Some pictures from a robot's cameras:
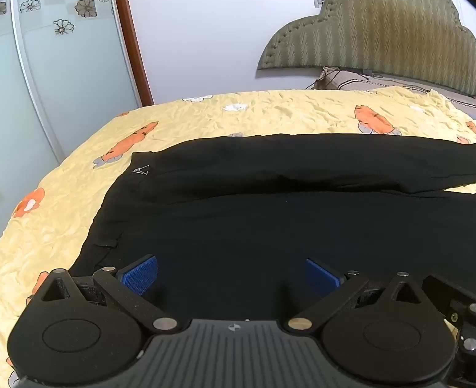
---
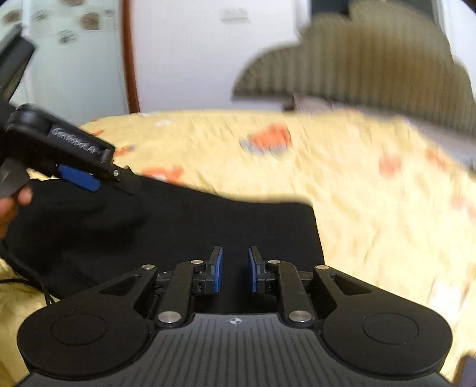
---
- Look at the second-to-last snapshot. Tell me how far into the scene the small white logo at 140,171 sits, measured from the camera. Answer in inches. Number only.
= 14.3
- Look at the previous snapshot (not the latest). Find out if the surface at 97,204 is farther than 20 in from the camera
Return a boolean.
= False
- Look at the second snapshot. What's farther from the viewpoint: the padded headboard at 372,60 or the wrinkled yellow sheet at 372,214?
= padded headboard
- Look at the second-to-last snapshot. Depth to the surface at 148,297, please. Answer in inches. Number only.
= 7.3
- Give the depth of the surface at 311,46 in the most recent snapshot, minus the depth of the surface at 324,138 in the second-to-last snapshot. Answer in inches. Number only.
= 25.5
